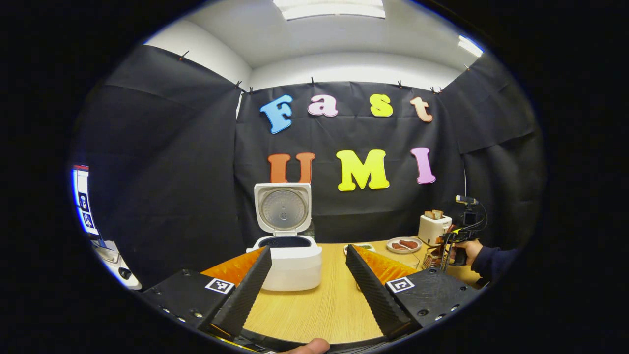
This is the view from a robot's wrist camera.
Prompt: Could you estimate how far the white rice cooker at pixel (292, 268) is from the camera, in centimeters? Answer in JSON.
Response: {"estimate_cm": 34.4}

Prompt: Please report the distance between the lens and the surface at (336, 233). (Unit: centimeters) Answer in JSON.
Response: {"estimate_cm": 92.5}

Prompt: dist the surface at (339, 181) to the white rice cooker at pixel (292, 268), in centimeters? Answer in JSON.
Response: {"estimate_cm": 70.4}

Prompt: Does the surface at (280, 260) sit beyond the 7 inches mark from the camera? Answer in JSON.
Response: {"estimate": true}

